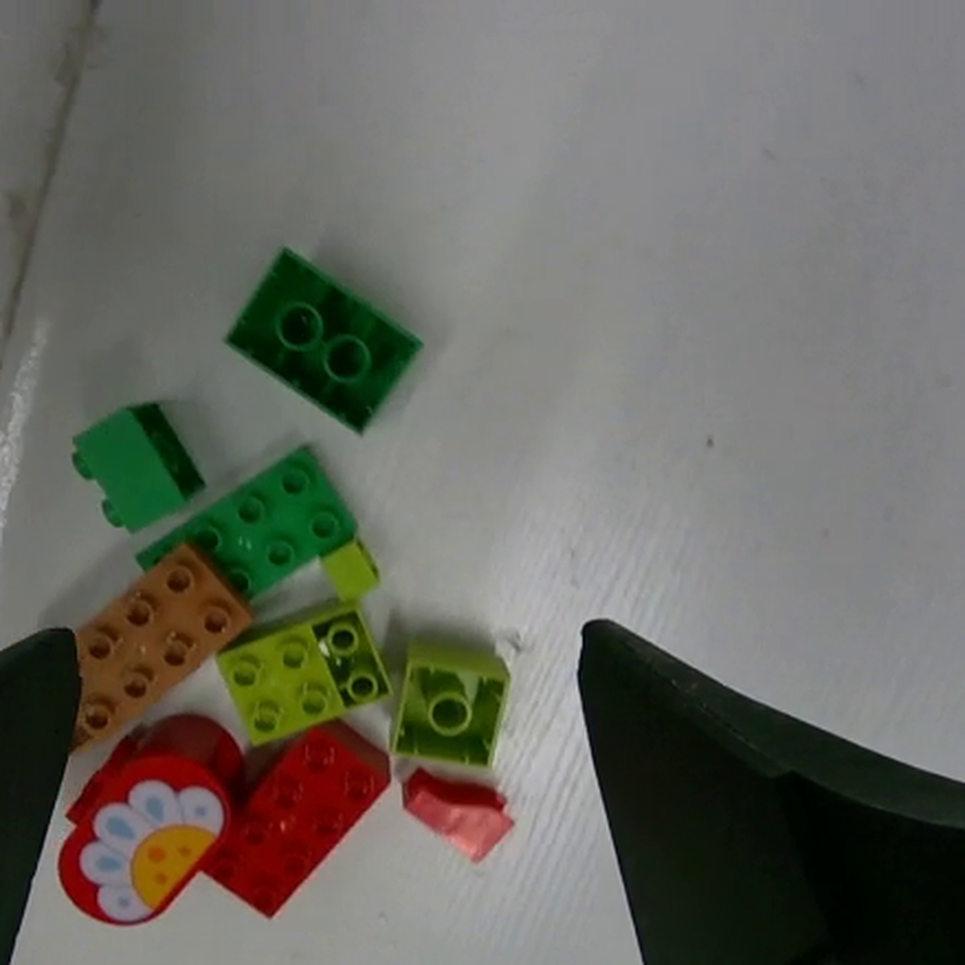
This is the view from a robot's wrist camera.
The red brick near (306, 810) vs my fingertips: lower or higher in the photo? Lower.
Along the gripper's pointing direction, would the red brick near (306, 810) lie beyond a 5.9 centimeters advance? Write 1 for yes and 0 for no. 0
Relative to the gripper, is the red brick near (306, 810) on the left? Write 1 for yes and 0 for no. 1
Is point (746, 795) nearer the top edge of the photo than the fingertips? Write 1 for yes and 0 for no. 0.
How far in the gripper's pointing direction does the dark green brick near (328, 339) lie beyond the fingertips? Approx. 4.7 inches.
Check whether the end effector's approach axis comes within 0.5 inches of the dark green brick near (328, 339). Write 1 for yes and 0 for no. 0
